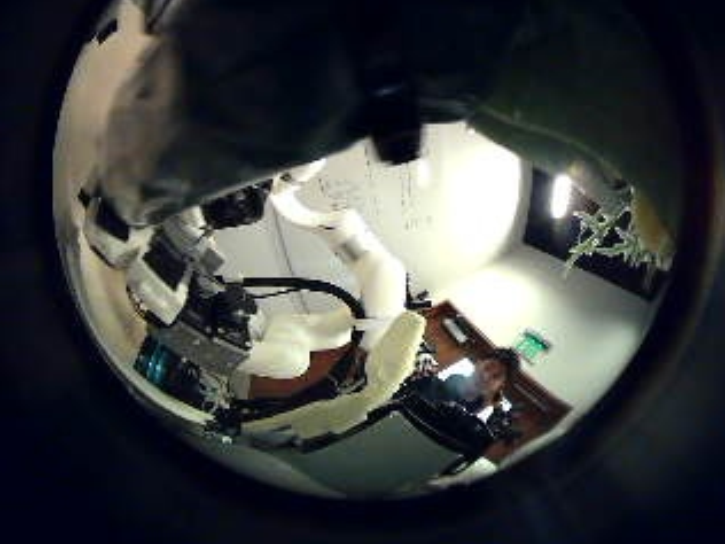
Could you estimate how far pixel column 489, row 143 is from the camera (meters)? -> 0.922m
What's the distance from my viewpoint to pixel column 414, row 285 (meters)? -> 1.530m
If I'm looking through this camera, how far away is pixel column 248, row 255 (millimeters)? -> 1151mm
